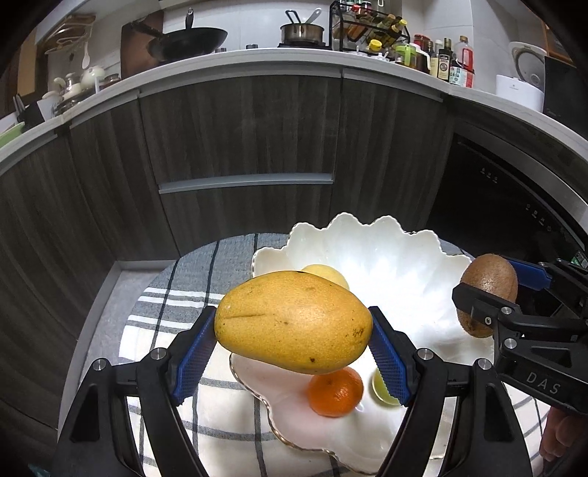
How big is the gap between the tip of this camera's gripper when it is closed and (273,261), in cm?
11.1

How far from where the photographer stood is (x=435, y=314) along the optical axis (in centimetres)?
23.2

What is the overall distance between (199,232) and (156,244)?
21.6 centimetres

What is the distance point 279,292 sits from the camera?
0.098 m

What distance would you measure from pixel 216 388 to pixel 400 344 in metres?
0.184

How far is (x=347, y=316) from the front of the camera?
9.2 centimetres

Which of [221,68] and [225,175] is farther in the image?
[225,175]

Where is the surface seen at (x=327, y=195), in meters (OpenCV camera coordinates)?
(0.118, -0.176, 0.719)

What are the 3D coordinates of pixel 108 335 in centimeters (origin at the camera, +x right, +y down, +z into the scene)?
(-74.6, 35.4, 64.3)

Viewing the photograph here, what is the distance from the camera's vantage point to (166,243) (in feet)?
2.622

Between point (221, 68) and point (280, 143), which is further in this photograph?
point (280, 143)

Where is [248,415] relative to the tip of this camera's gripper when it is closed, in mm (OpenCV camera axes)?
(-39, 118, 34)

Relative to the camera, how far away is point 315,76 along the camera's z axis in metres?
0.470

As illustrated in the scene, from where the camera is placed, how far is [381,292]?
0.269 m

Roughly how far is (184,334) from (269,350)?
0.038 meters

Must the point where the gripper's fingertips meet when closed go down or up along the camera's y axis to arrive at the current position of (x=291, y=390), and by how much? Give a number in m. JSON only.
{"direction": "down", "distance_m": 0.085}

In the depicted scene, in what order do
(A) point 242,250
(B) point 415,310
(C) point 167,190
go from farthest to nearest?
(C) point 167,190, (A) point 242,250, (B) point 415,310

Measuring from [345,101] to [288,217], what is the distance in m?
0.421

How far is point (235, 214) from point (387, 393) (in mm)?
692

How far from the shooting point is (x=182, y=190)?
0.658 meters

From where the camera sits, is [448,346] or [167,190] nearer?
[448,346]

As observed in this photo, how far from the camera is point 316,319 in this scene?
8.9 centimetres

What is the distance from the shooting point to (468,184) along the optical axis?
0.514 m

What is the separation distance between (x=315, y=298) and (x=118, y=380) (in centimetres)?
8.9

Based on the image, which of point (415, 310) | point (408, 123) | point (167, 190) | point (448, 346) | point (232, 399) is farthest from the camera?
point (167, 190)

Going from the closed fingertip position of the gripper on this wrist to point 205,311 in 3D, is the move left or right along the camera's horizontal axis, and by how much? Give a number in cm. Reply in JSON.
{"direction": "left", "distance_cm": 4.3}

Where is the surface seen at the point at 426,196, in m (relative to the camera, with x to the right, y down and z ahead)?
(0.511, -0.201, 0.733)
